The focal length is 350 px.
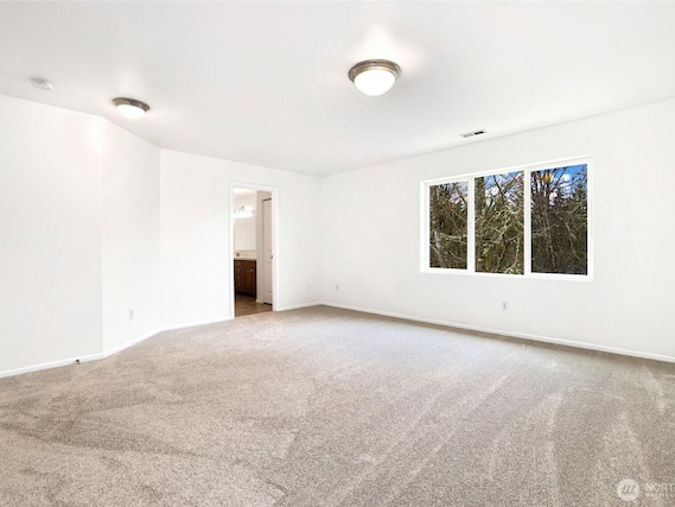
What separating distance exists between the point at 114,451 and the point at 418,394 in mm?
1977

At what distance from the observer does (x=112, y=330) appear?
152 inches

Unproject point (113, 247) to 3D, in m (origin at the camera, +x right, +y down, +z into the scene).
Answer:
(-2.41, -0.06, 3.87)

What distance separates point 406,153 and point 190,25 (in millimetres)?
3563

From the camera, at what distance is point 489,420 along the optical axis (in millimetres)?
2272

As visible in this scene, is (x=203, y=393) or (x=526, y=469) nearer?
(x=526, y=469)

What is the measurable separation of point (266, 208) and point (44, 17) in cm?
525

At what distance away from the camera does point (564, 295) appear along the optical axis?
3.94m

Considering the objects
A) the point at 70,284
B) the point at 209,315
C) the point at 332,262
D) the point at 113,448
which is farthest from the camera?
the point at 332,262

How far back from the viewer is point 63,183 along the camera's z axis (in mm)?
3476

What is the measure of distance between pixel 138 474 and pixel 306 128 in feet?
11.4

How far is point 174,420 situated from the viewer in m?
2.33

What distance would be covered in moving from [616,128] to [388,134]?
2.35 meters

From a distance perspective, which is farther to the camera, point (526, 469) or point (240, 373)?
point (240, 373)

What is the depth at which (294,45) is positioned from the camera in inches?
93.7

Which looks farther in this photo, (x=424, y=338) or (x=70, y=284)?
(x=424, y=338)

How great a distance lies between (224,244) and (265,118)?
2378mm

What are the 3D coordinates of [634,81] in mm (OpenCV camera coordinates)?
(2464, -1428, 2876)

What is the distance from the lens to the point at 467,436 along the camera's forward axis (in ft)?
6.86

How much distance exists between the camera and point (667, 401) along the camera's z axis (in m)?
2.48

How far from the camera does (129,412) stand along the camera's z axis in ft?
8.05

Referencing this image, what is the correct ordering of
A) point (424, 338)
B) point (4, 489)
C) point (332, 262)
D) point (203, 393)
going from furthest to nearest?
point (332, 262)
point (424, 338)
point (203, 393)
point (4, 489)

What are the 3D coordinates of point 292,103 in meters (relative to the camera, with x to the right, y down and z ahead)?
(-0.42, -1.41, 3.36)
